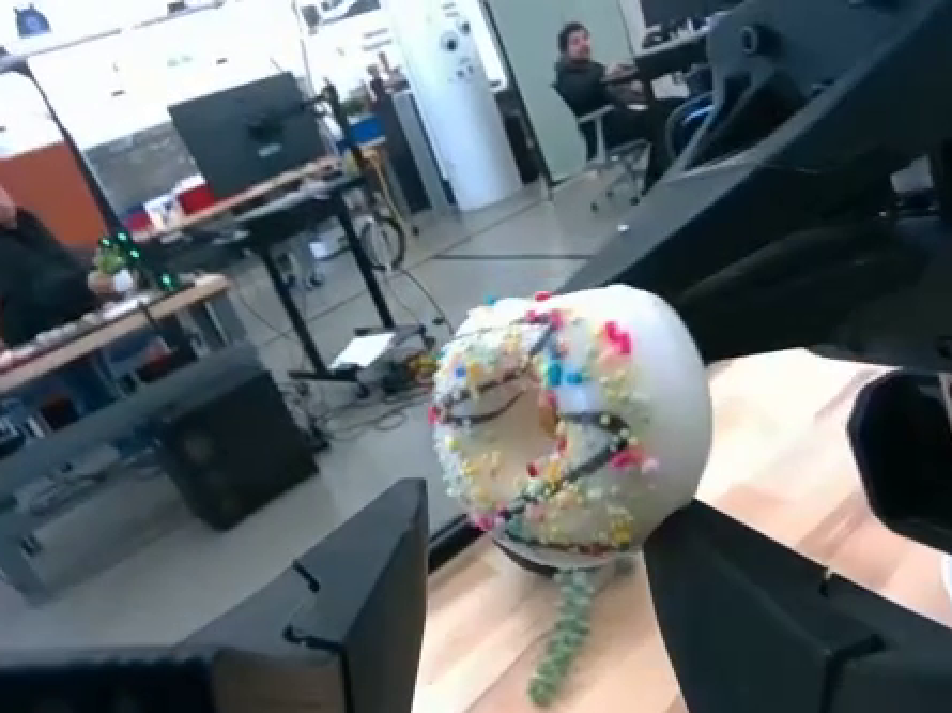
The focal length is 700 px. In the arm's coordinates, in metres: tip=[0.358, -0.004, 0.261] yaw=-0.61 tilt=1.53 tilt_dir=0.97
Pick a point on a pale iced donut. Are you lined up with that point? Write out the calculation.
Pale iced donut: pixel (572, 410)
Where the gripper would land if lowered straight down: (545, 515)
Error right in the image ≈ 0.008 m
Error up in the image ≈ -0.008 m (measured parallel to the ground, though from here the point appears above the landing spot)
Image right, in the arm's axes = (cos(yaw), sin(yaw)) = (cos(-0.61), sin(-0.61)) = (0.820, -0.573)
Image up, in the arm's axes = (-sin(yaw), cos(yaw)) = (0.573, 0.820)
Move = error right · image right + error up · image up = 0.008 · (0.820, -0.573) + (-0.008) · (0.573, 0.820) = (0.002, -0.011) m
Goal = tip + move = (0.358, -0.004) + (0.002, -0.011) = (0.360, -0.015) m
Distance to move = √(0.002² + (-0.011)²) = 0.011 m
Lined up (within 0.02 m)? 0.011 < 0.02, so yes
